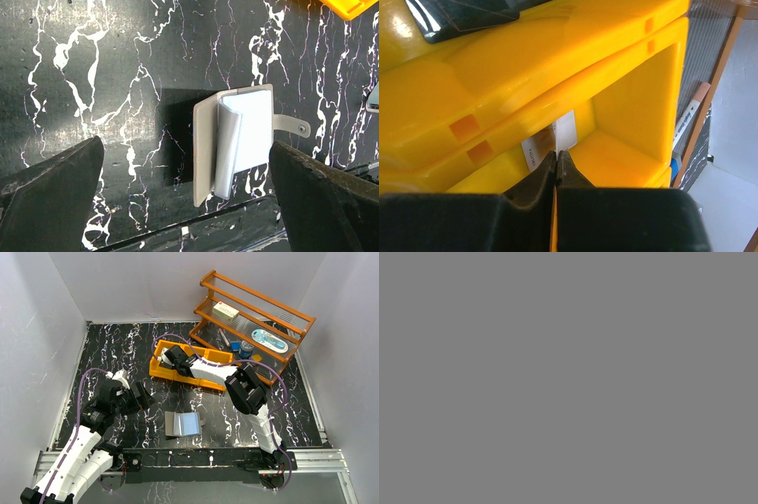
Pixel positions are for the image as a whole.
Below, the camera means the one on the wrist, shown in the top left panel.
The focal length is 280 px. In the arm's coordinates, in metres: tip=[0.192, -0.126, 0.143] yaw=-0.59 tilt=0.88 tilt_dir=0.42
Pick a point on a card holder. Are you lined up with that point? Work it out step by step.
Card holder: pixel (236, 141)
Spot straight below the gripper: (108, 108)
Error right in the image ≈ 0.104 m
Error up in the image ≈ -0.034 m
Image right, in the arm's axes = (cos(yaw), sin(yaw)) = (cos(-0.59), sin(-0.59)) = (0.831, -0.556)
Image up, in the arm's axes = (-sin(yaw), cos(yaw)) = (0.556, 0.831)
Move = error right × image right + error up × image up = 0.104 × (0.831, -0.556) + (-0.034) × (0.556, 0.831) = (0.068, -0.086) m
Goal = tip + move = (0.192, -0.126) + (0.068, -0.086) = (0.260, -0.212) m
Length of the move = √(0.068² + (-0.086)²) = 0.110 m
Lined up (within 0.02 m)? 0.110 ≥ 0.02, so no
